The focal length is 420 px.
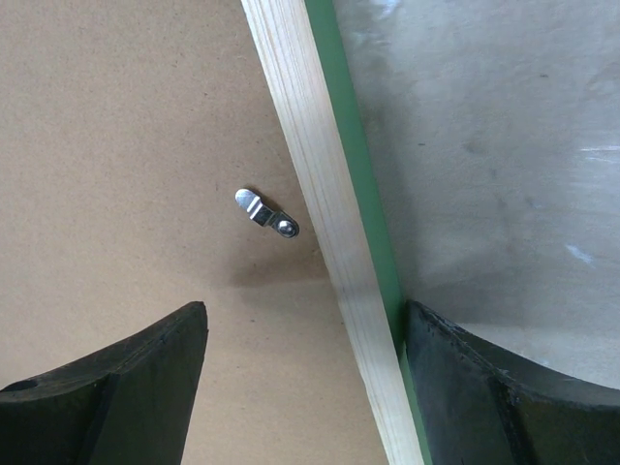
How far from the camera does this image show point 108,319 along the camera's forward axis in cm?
21.9

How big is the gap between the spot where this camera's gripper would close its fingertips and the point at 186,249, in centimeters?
5.7

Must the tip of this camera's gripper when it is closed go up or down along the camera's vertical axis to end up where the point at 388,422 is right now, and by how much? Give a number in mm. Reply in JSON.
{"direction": "down", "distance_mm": 42}

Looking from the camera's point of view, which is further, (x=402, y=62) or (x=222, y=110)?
(x=222, y=110)

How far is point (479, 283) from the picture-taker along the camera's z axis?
0.451 feet

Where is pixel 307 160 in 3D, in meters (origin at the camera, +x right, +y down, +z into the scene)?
(-0.001, -0.020, 0.115)

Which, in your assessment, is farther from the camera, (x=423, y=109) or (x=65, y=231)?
(x=65, y=231)

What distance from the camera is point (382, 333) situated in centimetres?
13.3

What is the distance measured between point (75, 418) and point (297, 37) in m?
0.092

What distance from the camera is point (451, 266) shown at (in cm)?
13.8

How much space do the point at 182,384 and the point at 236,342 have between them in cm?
7.4

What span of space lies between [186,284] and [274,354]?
5.0cm

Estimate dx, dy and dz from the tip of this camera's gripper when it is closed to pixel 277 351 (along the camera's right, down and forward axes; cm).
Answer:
(-1.0, 2.5, 3.6)

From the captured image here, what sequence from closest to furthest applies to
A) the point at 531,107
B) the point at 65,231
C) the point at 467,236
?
the point at 531,107
the point at 467,236
the point at 65,231

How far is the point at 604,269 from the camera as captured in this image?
121 millimetres

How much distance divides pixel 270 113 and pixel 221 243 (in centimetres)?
5.8

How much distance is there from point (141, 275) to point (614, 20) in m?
0.188

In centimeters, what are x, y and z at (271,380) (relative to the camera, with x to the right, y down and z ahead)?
(-1.9, 6.9, 19.5)

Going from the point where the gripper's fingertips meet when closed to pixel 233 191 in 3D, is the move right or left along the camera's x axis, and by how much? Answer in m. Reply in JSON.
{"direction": "left", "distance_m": 0.023}

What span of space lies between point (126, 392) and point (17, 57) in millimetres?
142

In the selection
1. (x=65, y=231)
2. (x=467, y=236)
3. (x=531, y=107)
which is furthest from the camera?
(x=65, y=231)

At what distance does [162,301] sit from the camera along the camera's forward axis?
19.5 centimetres

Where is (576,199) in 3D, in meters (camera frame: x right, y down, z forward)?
(0.072, -0.009, 0.114)

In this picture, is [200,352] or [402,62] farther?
[200,352]

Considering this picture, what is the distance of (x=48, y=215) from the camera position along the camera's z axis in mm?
194

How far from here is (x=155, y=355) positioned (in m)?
0.096

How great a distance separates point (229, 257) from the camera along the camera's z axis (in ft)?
0.544
